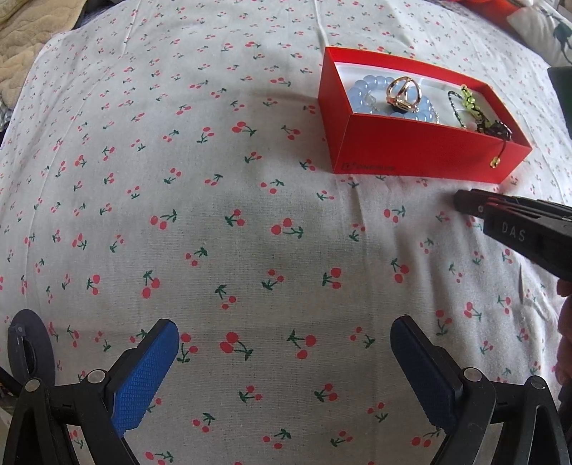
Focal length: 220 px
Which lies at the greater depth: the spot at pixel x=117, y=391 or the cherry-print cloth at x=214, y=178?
cherry-print cloth at x=214, y=178
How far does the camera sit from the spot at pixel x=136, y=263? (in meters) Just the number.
0.151
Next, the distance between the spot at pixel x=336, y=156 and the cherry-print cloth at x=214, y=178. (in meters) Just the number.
0.086
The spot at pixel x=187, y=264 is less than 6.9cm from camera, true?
No
